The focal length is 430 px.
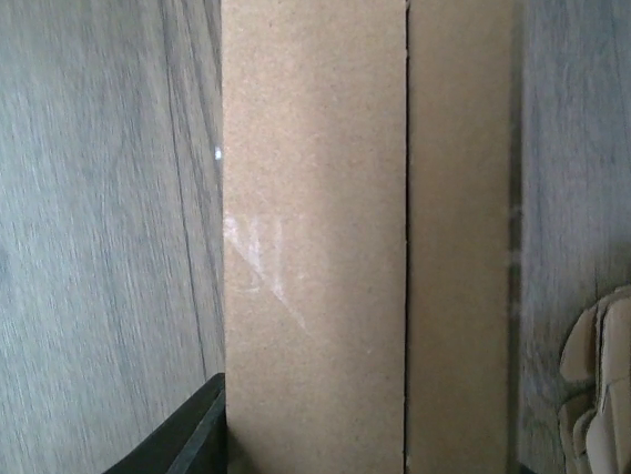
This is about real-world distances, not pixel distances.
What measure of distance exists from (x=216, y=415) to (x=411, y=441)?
0.03m

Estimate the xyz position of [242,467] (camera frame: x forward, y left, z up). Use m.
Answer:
(0.073, 0.013, -0.040)

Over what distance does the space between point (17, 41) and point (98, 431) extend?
19.8 centimetres

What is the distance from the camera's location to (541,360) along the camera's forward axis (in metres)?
0.29

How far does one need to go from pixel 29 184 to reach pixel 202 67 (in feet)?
0.34

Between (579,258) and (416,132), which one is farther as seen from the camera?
(579,258)

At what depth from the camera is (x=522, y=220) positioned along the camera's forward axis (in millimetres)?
282

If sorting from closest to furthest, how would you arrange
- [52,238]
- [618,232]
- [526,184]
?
[52,238]
[526,184]
[618,232]

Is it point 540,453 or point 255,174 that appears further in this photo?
point 540,453

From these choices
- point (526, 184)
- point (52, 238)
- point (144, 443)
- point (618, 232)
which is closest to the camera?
point (144, 443)

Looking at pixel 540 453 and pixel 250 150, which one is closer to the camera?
pixel 250 150

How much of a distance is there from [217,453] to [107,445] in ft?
0.62

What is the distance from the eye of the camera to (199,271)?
0.758ft

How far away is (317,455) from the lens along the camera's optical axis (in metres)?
0.07

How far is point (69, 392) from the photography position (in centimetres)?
21.7

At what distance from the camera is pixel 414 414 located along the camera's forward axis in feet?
0.23

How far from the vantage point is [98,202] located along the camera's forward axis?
0.22 metres

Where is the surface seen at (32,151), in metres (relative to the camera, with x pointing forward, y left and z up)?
(0.209, 0.139, 0.042)

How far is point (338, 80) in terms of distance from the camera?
0.227 ft

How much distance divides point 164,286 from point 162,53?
0.398 feet

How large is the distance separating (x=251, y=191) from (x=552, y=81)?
0.29m

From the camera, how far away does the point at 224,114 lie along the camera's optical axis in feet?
0.23

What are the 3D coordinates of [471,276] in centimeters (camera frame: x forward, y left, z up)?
(6.6, -2.4, -0.6)
